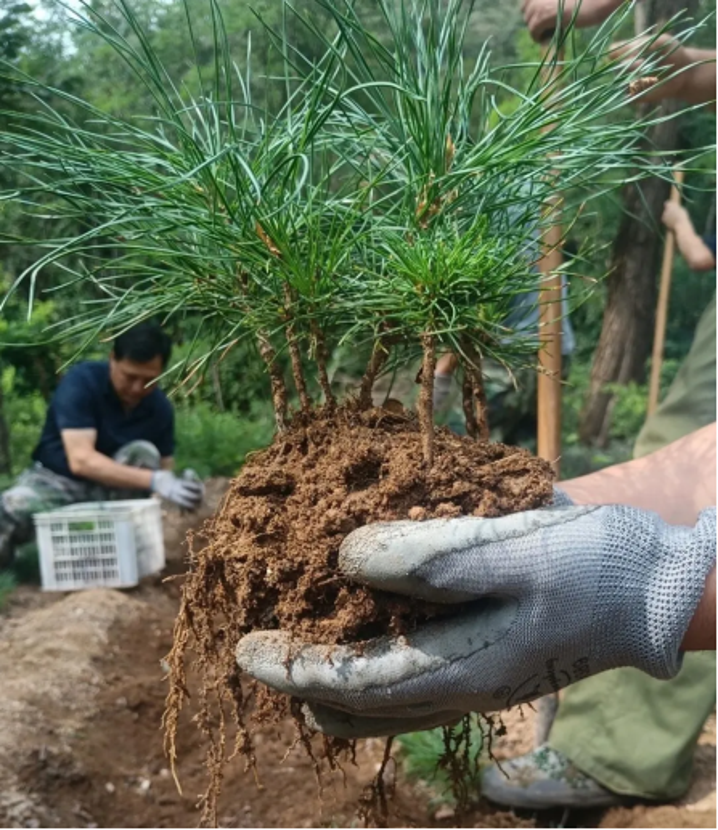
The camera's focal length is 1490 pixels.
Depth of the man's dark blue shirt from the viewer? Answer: Somewhere near 15.8 feet.
